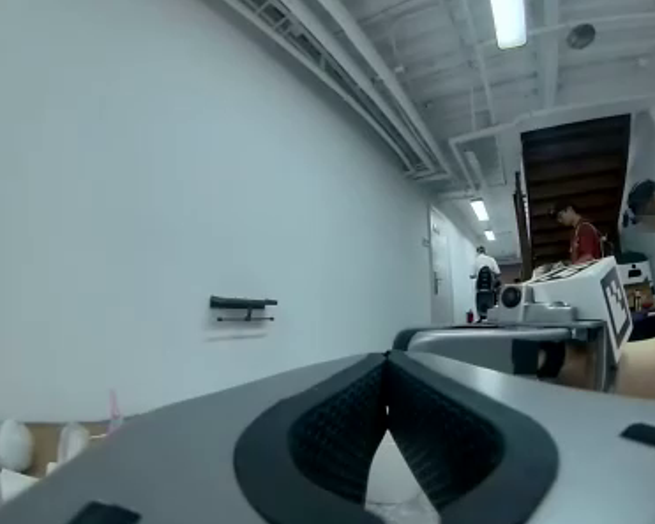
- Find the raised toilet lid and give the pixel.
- I can't tell, because I don't see any raised toilet lid.
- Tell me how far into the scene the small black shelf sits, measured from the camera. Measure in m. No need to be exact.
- 1.3 m
